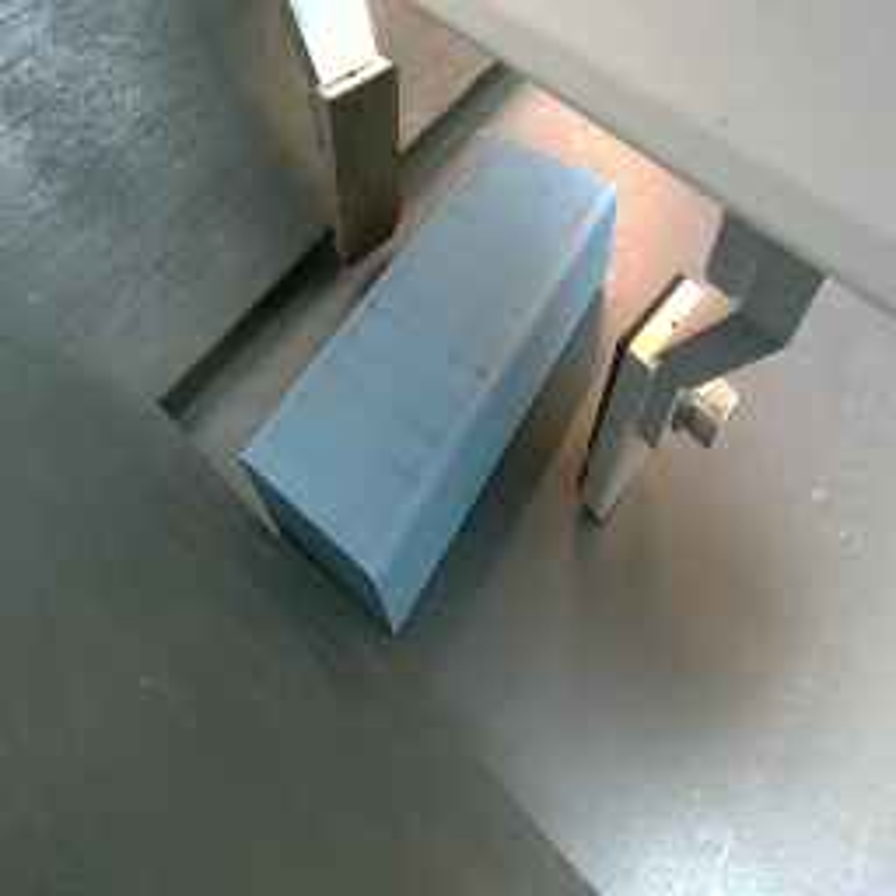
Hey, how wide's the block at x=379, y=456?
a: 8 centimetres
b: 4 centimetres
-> b
